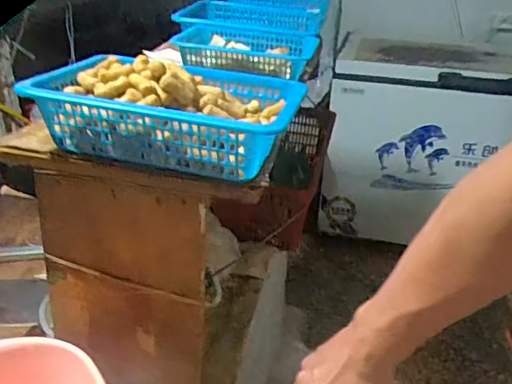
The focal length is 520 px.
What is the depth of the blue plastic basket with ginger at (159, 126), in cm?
60.6
